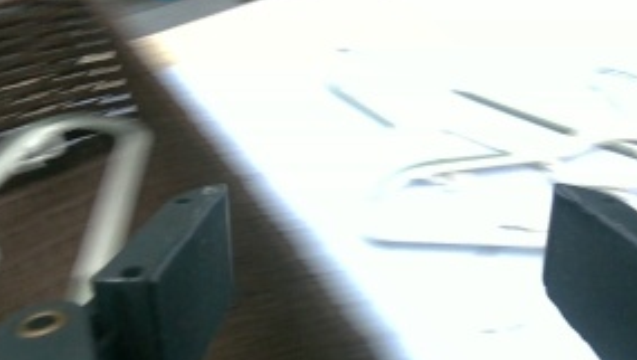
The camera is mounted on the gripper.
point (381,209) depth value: 33.0cm
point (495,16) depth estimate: 49.9cm
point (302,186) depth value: 34.5cm
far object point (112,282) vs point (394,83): Point (394,83)
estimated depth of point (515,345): 26.4cm
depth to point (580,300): 8.6cm
